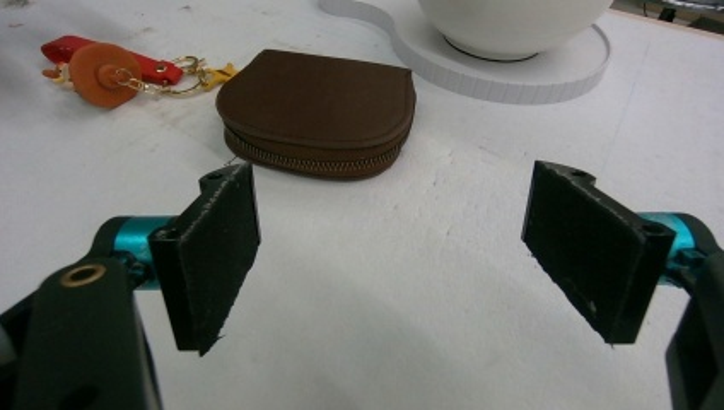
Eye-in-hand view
> Estimate how far from the lens point x=299, y=118 is. Answer in m. Format: JSON
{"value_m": 0.188}
> Looking at this photo, what's the depth of point x=313, y=135 in m? Format: JSON
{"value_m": 0.179}
> Going by depth from the camera, is point x=564, y=286 the nearer one relative to point x=140, y=125? Format: JSON
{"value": true}
